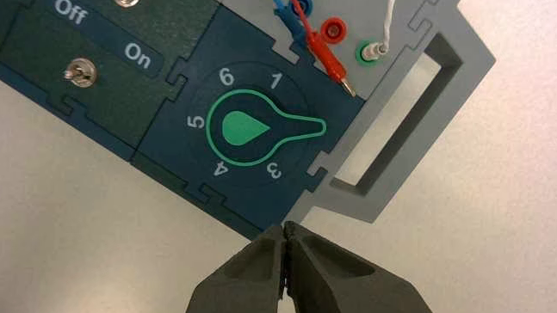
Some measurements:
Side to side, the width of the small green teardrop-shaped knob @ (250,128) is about 20 millimetres.
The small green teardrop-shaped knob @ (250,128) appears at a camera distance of 196 millimetres.
